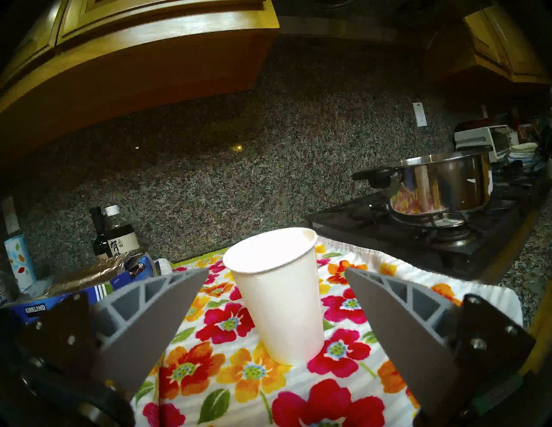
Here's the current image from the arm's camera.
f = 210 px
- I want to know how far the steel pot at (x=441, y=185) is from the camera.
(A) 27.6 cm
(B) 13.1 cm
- A
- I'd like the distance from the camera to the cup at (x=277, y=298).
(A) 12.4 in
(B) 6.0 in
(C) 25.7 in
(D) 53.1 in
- B
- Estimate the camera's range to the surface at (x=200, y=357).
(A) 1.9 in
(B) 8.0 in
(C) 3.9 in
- B
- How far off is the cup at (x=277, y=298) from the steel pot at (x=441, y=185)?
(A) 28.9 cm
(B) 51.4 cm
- A
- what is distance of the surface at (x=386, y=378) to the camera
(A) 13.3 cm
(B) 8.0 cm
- A
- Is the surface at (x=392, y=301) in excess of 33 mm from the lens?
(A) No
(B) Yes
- B
